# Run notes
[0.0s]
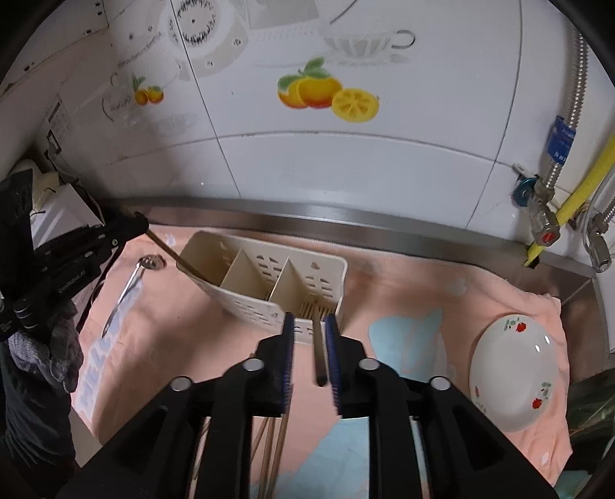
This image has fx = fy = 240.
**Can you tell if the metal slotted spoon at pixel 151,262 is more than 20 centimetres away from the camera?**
yes

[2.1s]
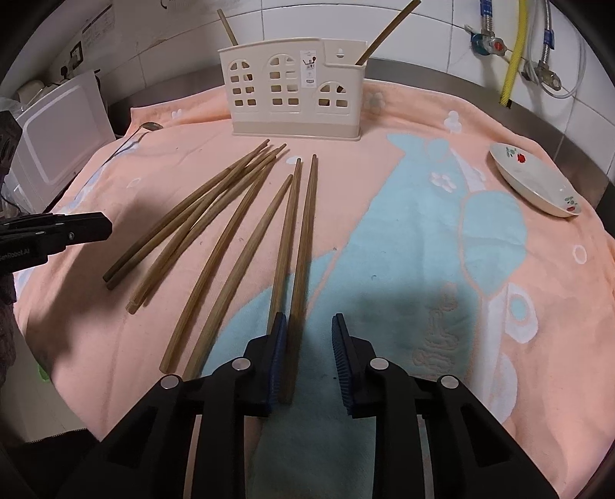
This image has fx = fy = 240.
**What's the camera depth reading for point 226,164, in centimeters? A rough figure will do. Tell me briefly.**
Close to 25 centimetres.

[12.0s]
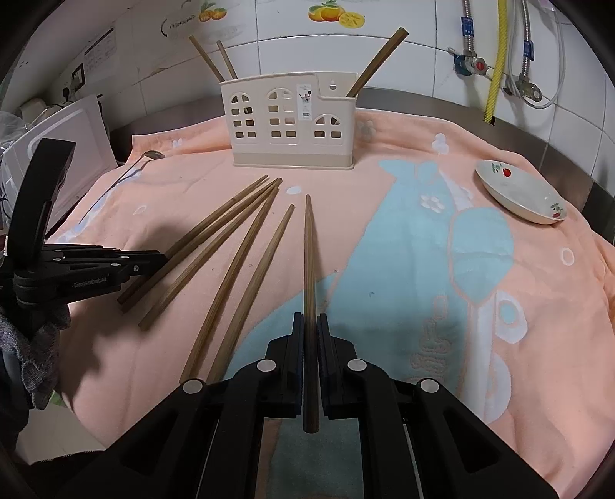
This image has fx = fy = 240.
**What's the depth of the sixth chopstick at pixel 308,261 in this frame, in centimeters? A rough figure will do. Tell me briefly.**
Somewhere near 18 centimetres.

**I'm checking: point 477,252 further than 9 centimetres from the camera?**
yes

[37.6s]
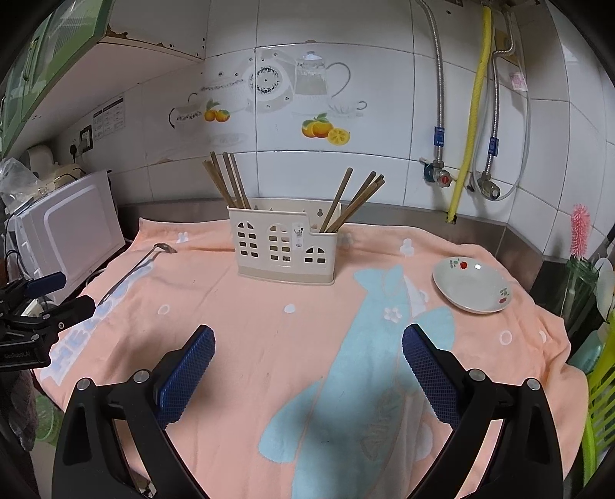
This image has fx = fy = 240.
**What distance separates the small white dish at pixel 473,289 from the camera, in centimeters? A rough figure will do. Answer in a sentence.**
Its depth is about 40 centimetres.

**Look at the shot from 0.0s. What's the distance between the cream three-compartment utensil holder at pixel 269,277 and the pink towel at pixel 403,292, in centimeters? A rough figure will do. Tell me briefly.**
approx 20 centimetres

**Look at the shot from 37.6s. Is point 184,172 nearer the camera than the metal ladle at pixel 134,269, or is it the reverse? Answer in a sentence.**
The metal ladle at pixel 134,269 is closer to the camera.

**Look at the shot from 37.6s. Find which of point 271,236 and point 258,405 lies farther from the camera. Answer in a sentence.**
My answer is point 271,236.

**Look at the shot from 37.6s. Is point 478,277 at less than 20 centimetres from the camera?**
no

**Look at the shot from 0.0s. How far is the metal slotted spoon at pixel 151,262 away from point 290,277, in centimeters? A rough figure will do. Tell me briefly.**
roughly 34 centimetres

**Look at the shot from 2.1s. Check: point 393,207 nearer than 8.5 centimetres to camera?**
no

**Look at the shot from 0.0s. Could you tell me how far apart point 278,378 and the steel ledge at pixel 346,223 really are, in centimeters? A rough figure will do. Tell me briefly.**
approx 25 centimetres

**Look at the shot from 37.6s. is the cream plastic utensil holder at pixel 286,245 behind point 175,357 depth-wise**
yes

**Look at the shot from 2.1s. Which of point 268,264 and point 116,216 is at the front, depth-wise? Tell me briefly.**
Looks like point 268,264.

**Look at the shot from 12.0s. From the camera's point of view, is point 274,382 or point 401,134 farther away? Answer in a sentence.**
Point 401,134 lies farther out.

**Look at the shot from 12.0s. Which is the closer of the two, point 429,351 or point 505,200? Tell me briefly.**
Point 429,351, by the look of it.

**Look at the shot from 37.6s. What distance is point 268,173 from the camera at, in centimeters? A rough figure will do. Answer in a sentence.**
It's 50 centimetres away.

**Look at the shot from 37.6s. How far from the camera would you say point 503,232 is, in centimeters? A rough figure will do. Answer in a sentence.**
The depth is 45 centimetres.

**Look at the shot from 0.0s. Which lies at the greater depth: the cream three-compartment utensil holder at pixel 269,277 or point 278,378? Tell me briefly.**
the cream three-compartment utensil holder at pixel 269,277

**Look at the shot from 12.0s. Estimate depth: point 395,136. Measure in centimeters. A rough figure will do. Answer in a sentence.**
The depth is 37 centimetres.

